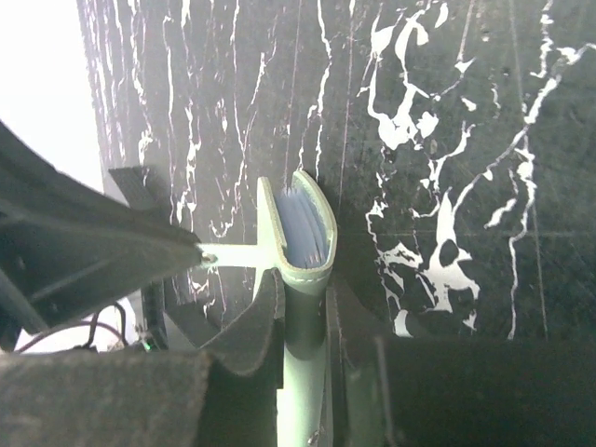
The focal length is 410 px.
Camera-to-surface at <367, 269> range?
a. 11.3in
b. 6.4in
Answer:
b
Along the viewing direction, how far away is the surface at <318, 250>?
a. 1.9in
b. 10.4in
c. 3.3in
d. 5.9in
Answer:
d
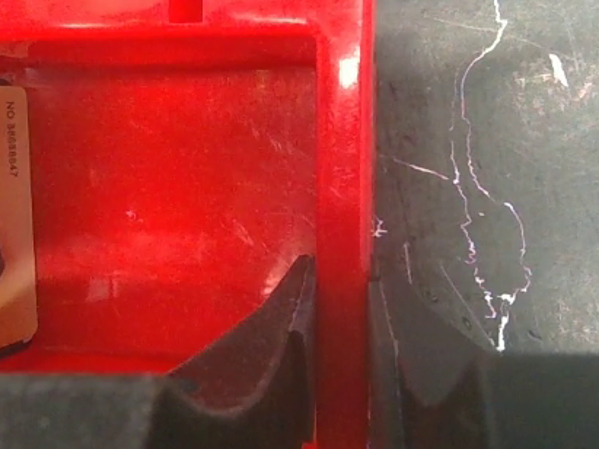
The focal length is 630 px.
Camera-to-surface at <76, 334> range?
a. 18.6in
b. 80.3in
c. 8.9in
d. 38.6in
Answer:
c
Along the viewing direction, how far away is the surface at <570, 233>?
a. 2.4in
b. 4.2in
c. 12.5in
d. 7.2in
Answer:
d
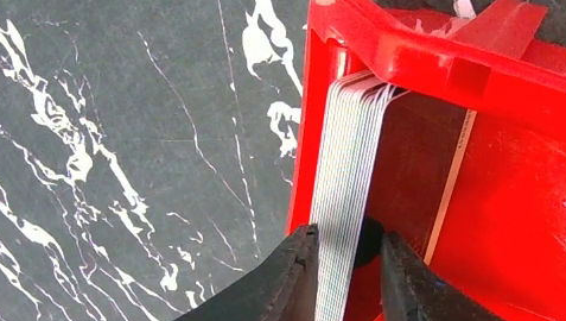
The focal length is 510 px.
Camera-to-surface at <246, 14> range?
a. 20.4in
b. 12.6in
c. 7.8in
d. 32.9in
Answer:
c
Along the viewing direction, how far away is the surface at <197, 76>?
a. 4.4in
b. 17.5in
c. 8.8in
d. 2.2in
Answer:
c
